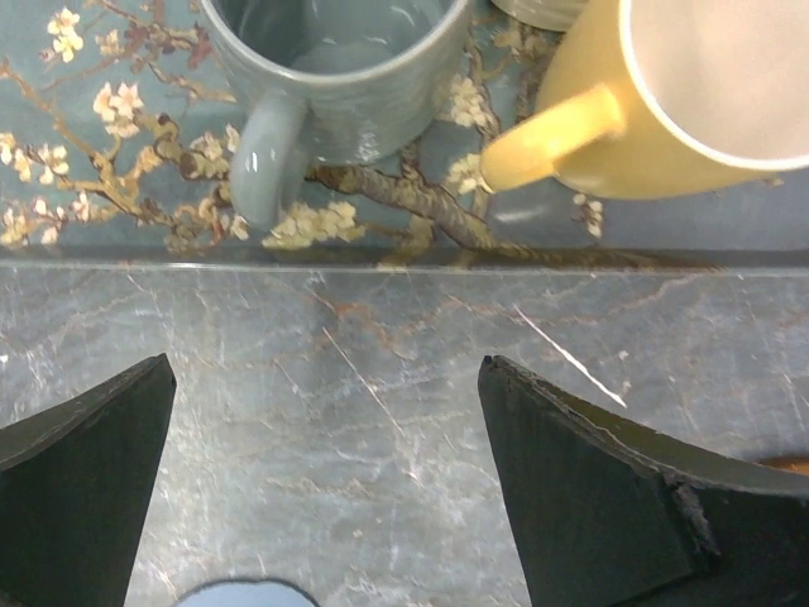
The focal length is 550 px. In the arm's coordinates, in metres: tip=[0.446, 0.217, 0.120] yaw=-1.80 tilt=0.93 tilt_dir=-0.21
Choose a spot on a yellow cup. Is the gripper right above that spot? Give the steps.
Yellow cup: at (702, 95)
Going straight down, the gripper lands at: (334, 350)
Gap right in the image ≈ 0.111 m
Gap up in the image ≈ 0.078 m
Image right, in the arm's axes = (cos(yaw), sin(yaw)) = (cos(-1.80), sin(-1.80)) = (-0.227, -0.974)
Image up, in the arm's axes = (-sin(yaw), cos(yaw)) = (0.974, -0.227)
Move = gap right * image right + gap up * image up = 0.111 * (-0.227, -0.974) + 0.078 * (0.974, -0.227) = (0.051, -0.126) m
New position = tip + move = (0.446, 0.217) + (0.051, -0.126) = (0.497, 0.091) m
Length of the move = sqrt(0.051^2 + (-0.126)^2) = 0.136 m
Lined up (within 0.02 m)? 0.136 >= 0.02, so no
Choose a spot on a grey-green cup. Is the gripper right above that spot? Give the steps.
Grey-green cup: at (364, 100)
Going straight down, the gripper lands at: (334, 350)
Gap right in the image ≈ 0.012 m
Gap up in the image ≈ 0.085 m
Image right, in the arm's axes = (cos(yaw), sin(yaw)) = (cos(-1.80), sin(-1.80)) = (-0.227, -0.974)
Image up, in the arm's axes = (-sin(yaw), cos(yaw)) = (0.974, -0.227)
Move = gap right * image right + gap up * image up = 0.012 * (-0.227, -0.974) + 0.085 * (0.974, -0.227) = (0.080, -0.031) m
New position = tip + move = (0.446, 0.217) + (0.080, -0.031) = (0.526, 0.186) m
Length of the move = sqrt(0.080^2 + (-0.031)^2) = 0.086 m
Lined up (within 0.02 m)? 0.086 >= 0.02, so no
